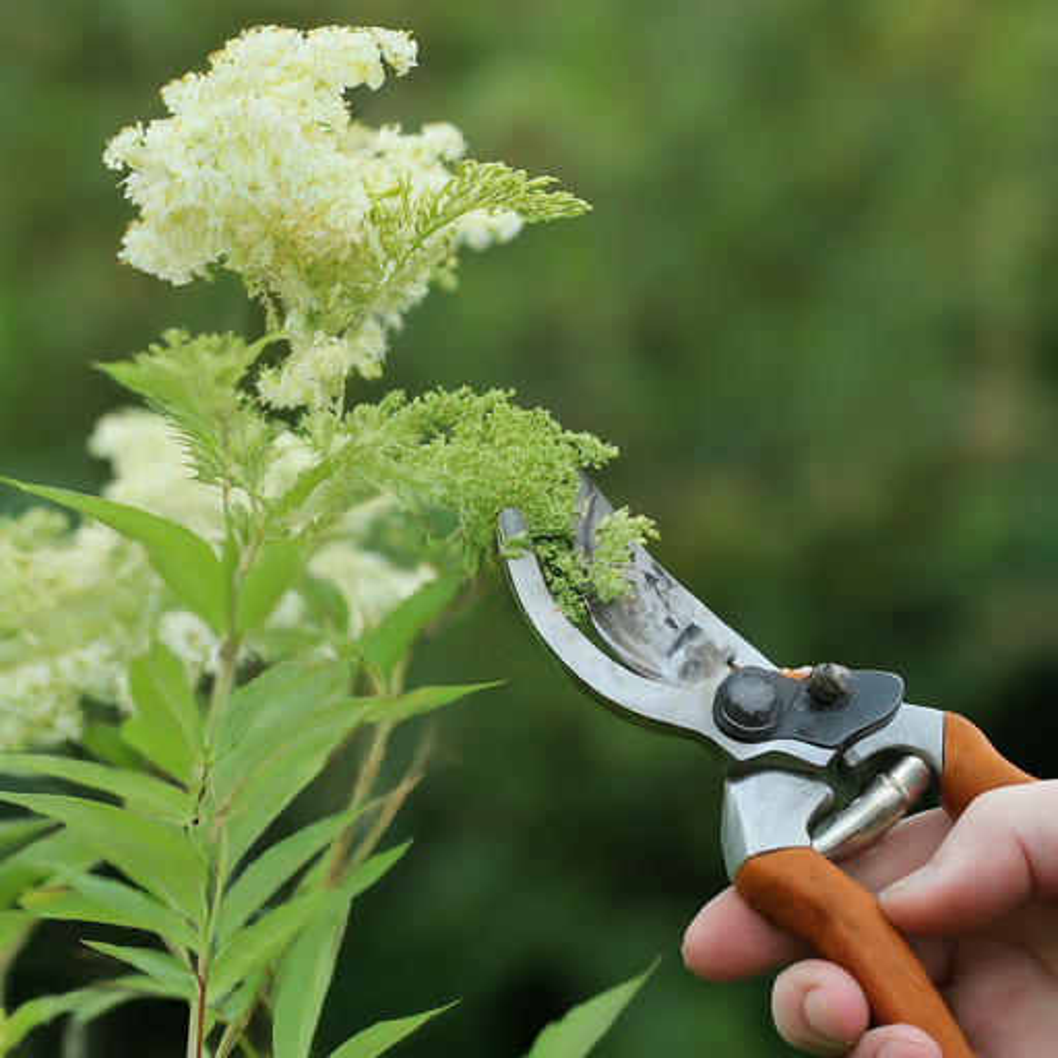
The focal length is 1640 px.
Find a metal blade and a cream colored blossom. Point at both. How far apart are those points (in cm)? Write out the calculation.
Metal blade: pixel (660, 616), depth ≈ 36.0 cm
Cream colored blossom: pixel (310, 197), depth ≈ 28.5 cm
Offset across the image ≈ 10.2 cm
Depth offset = 36.0 - 28.5 = 7.5 cm
Distance = sqrt(offset across the image^2 + depth offset^2) = sqrt(10.2^2 + 7.5^2) = 12.7 cm
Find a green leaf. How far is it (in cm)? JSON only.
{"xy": [275, 747], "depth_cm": 29.7}
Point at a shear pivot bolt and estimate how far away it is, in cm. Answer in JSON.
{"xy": [751, 703], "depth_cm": 34.4}
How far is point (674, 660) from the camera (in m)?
0.36
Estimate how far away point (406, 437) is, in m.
0.30
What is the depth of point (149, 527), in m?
0.28
